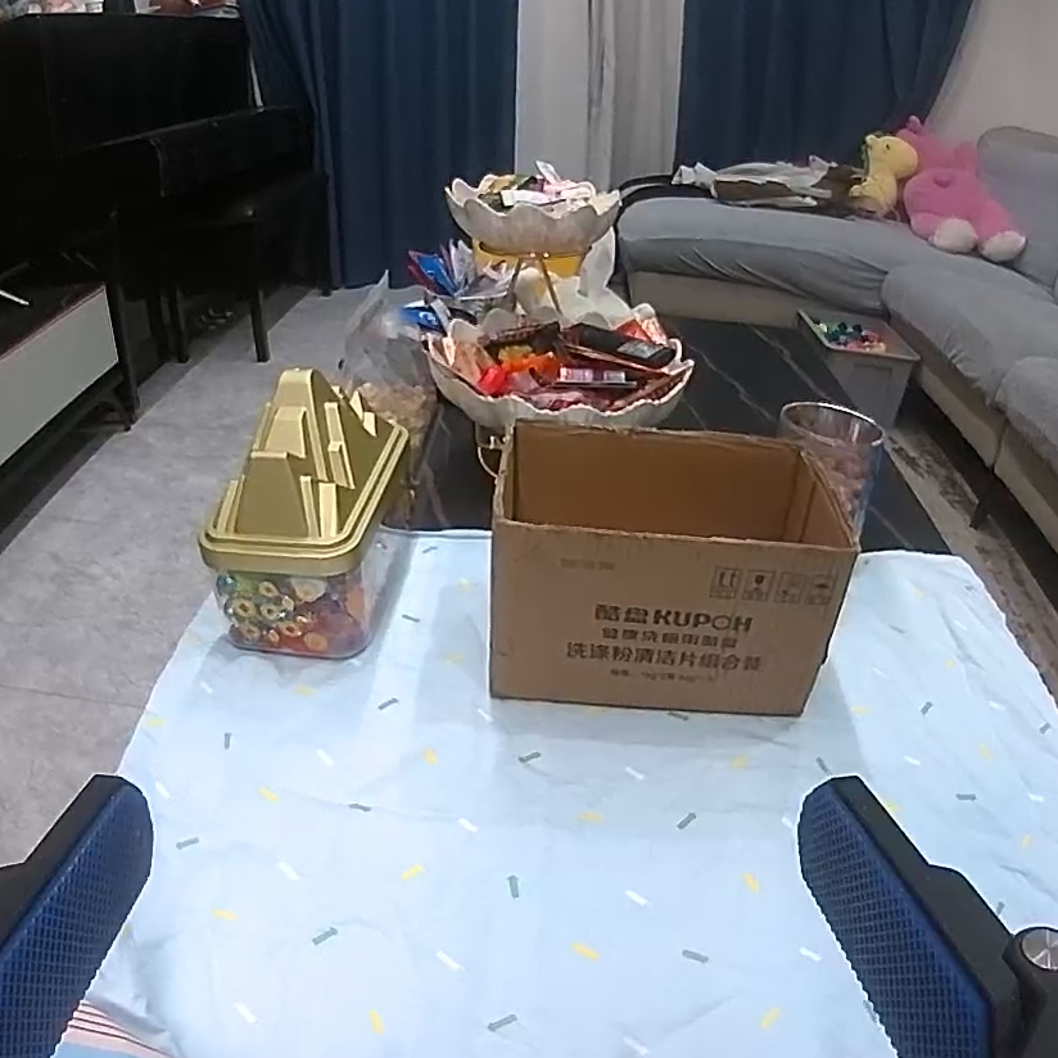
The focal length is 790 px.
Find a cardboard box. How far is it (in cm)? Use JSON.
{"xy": [659, 569], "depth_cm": 47.6}
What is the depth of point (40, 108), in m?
1.450
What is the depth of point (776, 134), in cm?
243.0
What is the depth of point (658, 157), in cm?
254.7
